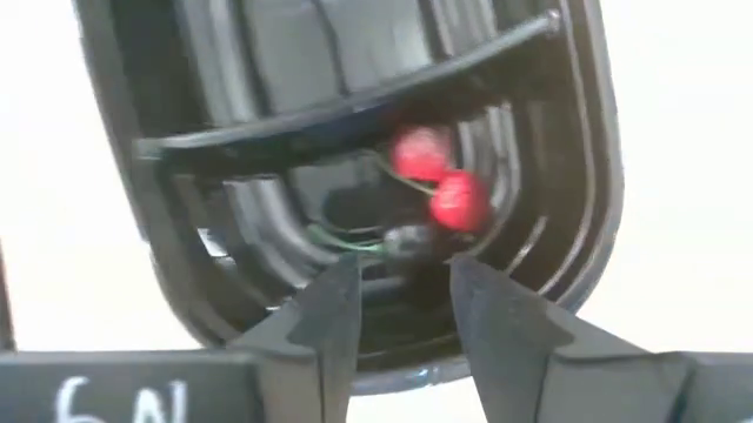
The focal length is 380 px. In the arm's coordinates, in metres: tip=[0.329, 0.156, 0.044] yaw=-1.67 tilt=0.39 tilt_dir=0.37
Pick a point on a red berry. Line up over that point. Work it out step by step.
Red berry: pixel (459, 205)
Where the gripper would land: (420, 264)
Error right in the image ≈ 0.014 m
Error up in the image ≈ 0.020 m
Image right, in the arm's axes = (cos(yaw), sin(yaw)) = (cos(-1.67), sin(-1.67)) = (-0.099, -0.995)
Image up, in the arm's axes = (-sin(yaw), cos(yaw)) = (0.995, -0.099)
Move = error right × image right + error up × image up = 0.014 × (-0.099, -0.995) + 0.020 × (0.995, -0.099) = (0.019, -0.016) m
Goal = tip + move = (0.329, 0.156) + (0.019, -0.016) = (0.348, 0.140) m
Distance to move = √(0.019² + (-0.016)²) = 0.025 m
Lined up before the move (within 0.02 m)? 0.025 ≥ 0.02, so no
